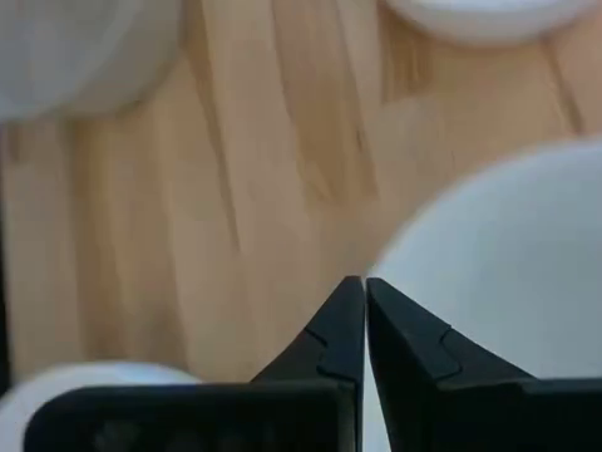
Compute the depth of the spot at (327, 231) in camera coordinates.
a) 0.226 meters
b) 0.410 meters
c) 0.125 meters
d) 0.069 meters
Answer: a)
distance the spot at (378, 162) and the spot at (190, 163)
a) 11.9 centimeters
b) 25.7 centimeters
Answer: a)
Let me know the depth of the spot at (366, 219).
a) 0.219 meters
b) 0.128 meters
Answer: a)
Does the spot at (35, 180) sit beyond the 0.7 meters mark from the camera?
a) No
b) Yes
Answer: a)
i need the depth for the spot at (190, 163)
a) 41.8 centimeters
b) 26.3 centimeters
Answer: b)
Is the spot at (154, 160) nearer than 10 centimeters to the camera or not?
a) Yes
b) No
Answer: b)
